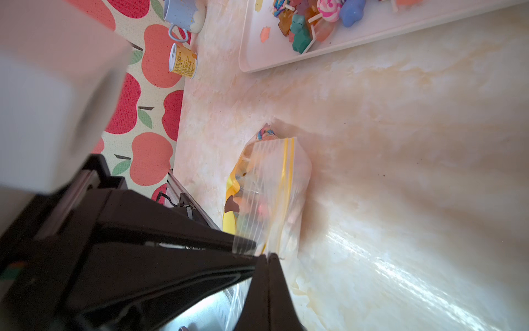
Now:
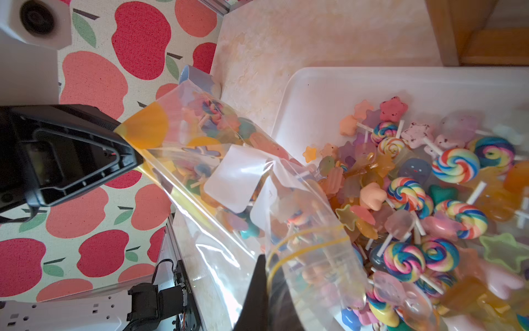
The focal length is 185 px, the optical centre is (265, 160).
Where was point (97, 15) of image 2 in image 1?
out of view
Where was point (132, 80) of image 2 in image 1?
[120, 19]
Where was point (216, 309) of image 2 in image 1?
[222, 191]
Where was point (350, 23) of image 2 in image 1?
out of view
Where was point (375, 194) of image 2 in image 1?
out of view
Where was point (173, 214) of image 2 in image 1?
[172, 169]
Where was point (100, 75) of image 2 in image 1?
[87, 10]
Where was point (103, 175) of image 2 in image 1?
moved
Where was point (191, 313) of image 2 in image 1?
[197, 220]
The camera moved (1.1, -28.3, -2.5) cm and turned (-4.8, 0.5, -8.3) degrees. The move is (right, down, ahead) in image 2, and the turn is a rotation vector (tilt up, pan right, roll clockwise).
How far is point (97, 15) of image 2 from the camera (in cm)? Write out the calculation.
In image 1: out of view, so can't triangulate
Estimated depth ≈ 46.2 cm
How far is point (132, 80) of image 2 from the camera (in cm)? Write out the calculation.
In image 1: (120, 19)
Lens distortion: small, but non-square pixels can throw off triangulation
Estimated depth ≈ 54.2 cm
